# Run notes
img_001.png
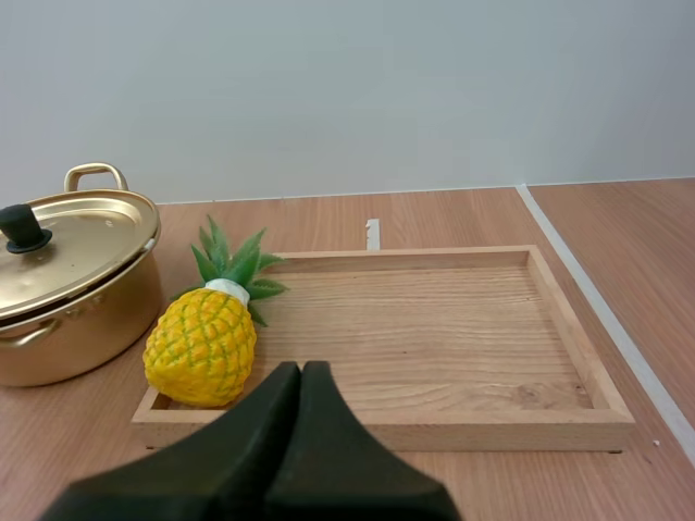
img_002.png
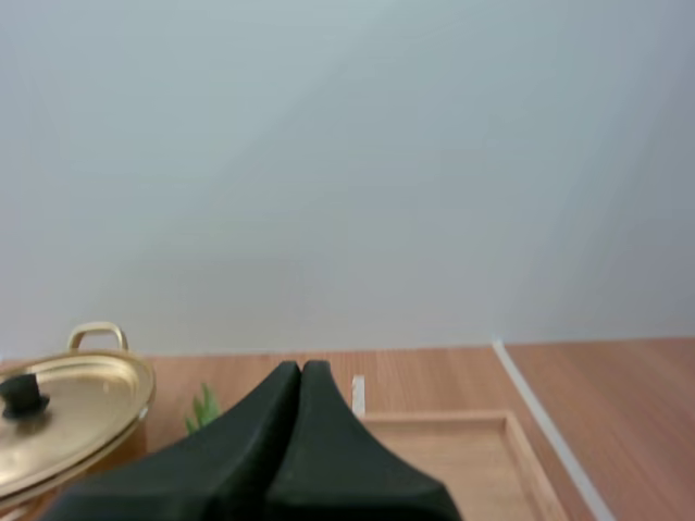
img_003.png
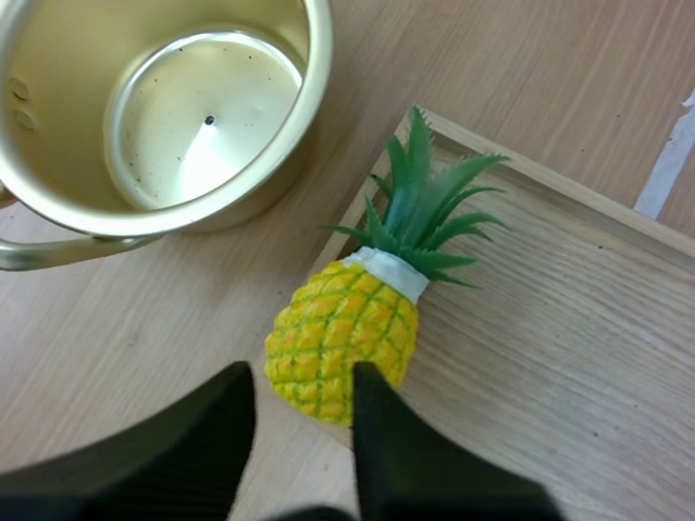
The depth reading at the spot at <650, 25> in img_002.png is 15 inches.
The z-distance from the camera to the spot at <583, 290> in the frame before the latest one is 19 inches.
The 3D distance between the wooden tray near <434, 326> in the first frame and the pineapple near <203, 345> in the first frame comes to 6 inches.
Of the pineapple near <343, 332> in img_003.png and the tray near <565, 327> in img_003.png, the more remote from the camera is the tray.
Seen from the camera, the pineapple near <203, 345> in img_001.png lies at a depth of 9 inches.
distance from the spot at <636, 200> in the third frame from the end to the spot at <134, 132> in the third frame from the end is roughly 21 inches
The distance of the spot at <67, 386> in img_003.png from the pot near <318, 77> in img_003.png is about 8 inches.
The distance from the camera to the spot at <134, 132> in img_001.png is 18 inches.
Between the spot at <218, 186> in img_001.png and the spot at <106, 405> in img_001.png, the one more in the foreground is the spot at <106, 405> in img_001.png.
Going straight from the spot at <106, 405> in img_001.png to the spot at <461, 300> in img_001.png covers 10 inches.
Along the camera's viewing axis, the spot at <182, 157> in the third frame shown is 10 inches out.
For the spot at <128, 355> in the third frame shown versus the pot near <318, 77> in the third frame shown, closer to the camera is the pot near <318, 77> in the third frame shown.
